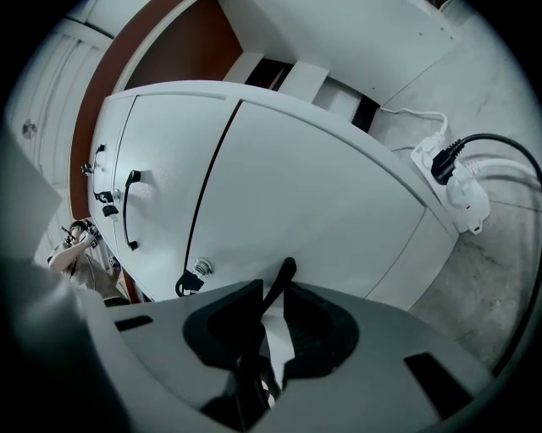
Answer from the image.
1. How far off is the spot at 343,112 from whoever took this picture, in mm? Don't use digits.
Four hundred fifty-two millimetres.
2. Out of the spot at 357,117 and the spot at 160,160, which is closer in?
The spot at 160,160.
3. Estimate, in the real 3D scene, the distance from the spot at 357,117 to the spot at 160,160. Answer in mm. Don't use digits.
Seven hundred fifty-three millimetres.
